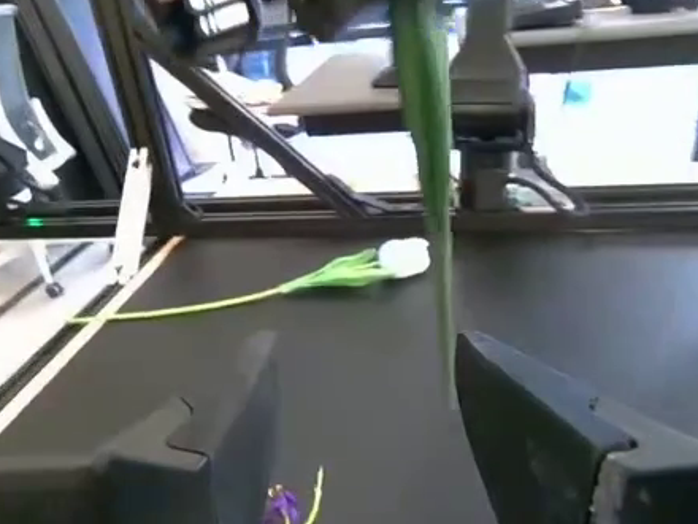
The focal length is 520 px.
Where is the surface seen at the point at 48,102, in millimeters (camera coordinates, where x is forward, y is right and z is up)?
(2537, -1521, 806)

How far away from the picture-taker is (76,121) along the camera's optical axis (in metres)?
2.595

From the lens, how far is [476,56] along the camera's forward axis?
46.8cm

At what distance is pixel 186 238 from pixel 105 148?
2433mm

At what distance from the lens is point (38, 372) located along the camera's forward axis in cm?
39.6

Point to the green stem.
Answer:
(425, 167)

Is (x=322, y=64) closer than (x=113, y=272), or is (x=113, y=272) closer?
(x=113, y=272)

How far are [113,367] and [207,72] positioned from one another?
31.1 centimetres

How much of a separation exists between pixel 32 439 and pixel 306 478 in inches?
7.58

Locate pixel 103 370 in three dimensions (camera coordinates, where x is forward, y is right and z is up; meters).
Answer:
(0.393, -0.191, -0.085)

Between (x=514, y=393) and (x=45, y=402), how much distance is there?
38.6 centimetres

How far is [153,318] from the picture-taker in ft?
1.491

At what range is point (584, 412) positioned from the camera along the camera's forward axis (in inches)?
2.78

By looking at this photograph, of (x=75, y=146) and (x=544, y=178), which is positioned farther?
(x=75, y=146)

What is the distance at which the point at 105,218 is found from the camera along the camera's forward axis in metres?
0.633

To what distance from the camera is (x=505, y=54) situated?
463mm

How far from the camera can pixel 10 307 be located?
2.118 metres

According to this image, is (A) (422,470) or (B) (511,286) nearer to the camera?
(A) (422,470)
